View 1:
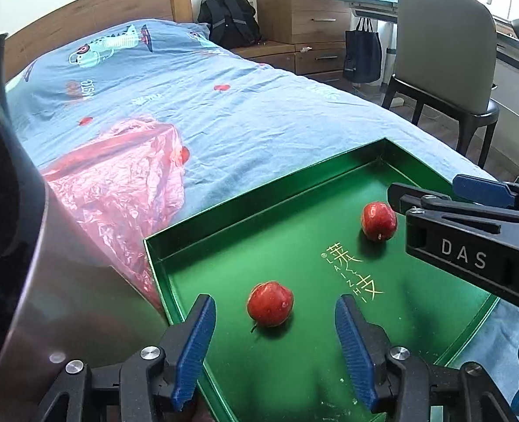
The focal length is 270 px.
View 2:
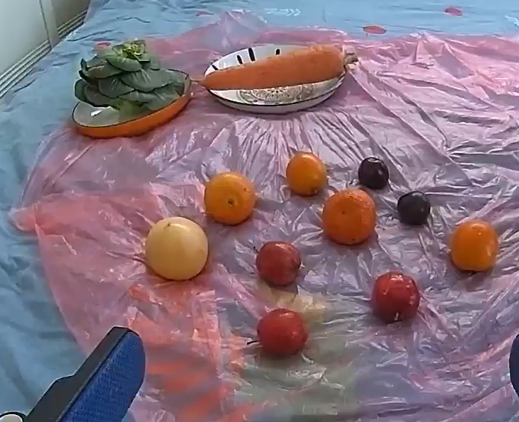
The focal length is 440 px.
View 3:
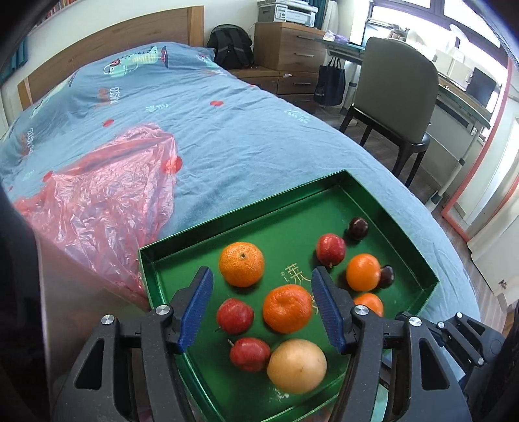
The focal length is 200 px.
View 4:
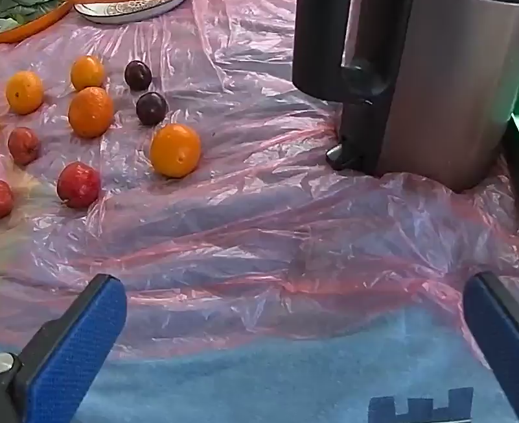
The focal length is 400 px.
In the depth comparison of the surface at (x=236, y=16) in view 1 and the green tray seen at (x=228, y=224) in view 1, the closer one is the green tray seen at (x=228, y=224) in view 1.
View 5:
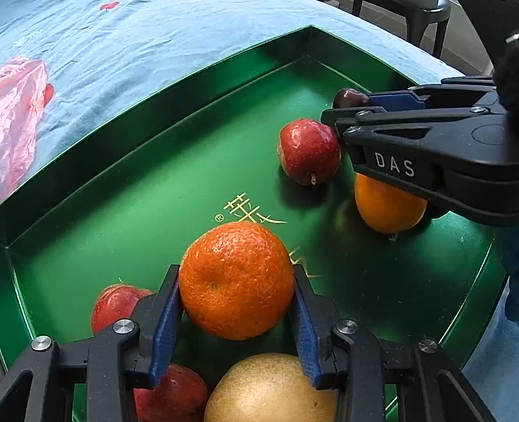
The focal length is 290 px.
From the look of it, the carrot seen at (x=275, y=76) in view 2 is 52.8 centimetres from the camera.
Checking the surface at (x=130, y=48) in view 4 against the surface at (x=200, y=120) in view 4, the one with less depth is the surface at (x=200, y=120) in view 4.
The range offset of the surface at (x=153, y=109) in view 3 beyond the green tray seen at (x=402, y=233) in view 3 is 26.4 centimetres.
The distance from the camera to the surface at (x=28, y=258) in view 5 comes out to 13.4 centimetres.
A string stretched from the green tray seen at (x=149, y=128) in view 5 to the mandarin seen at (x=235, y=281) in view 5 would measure 12.7 centimetres.
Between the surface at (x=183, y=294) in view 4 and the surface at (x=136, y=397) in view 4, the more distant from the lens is the surface at (x=183, y=294) in view 4.
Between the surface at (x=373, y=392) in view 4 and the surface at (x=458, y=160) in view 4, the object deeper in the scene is the surface at (x=458, y=160) in view 4.
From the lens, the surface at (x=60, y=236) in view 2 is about 36.8 centimetres away.
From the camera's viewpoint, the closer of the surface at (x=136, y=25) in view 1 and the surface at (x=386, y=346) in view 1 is the surface at (x=386, y=346) in view 1.
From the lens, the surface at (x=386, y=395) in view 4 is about 19.0 centimetres away.
